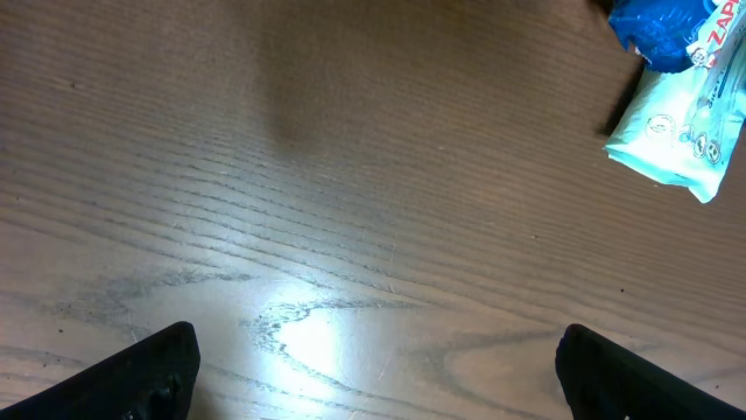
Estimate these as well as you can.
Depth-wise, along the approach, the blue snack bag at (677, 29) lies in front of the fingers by 5.0 in.
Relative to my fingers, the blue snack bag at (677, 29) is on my right.
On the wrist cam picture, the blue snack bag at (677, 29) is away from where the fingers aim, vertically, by 2.8 in up.
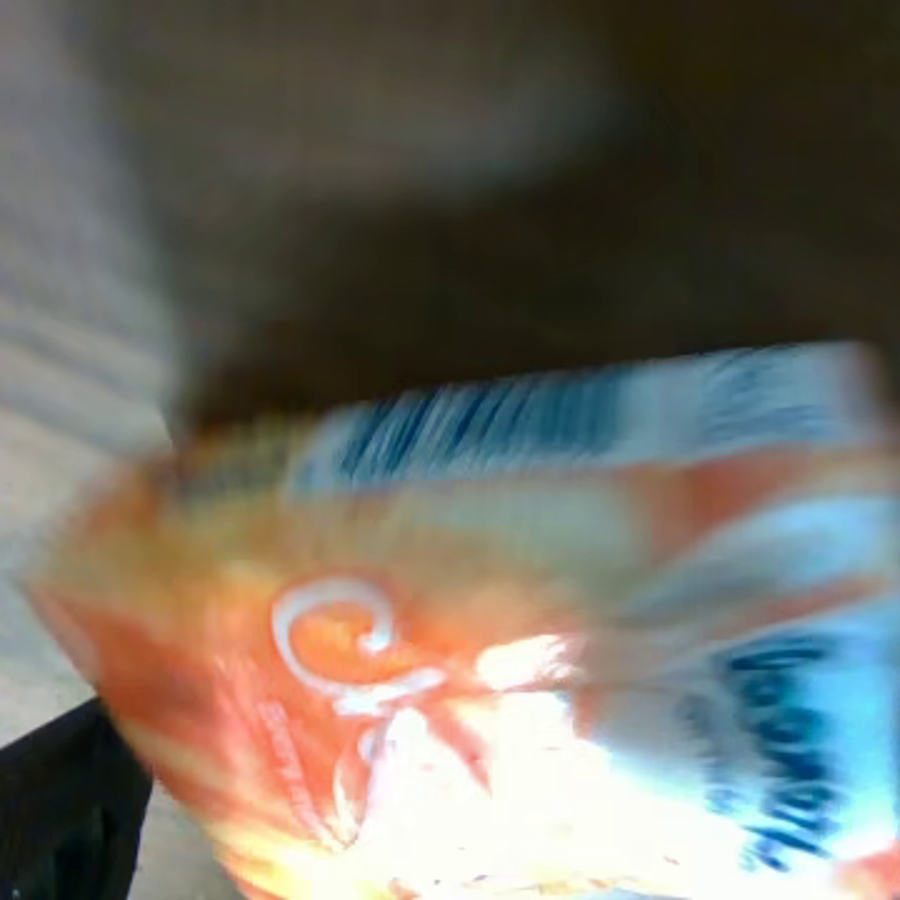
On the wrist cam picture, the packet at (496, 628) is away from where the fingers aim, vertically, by 1.1 in up.
